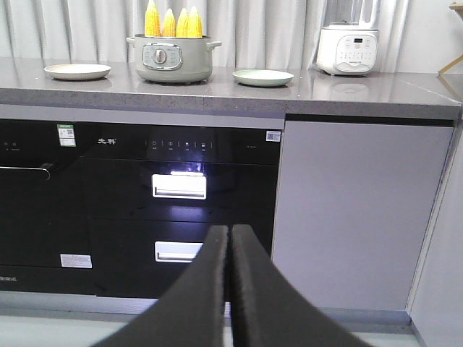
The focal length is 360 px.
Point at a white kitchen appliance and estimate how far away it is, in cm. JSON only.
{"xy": [348, 46], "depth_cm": 130.8}
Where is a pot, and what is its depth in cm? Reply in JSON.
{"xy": [164, 59], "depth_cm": 103.8}
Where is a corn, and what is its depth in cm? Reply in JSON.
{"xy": [152, 14], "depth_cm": 113.4}
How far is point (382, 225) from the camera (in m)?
1.09
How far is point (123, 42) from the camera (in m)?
1.55
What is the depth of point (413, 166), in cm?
102.5
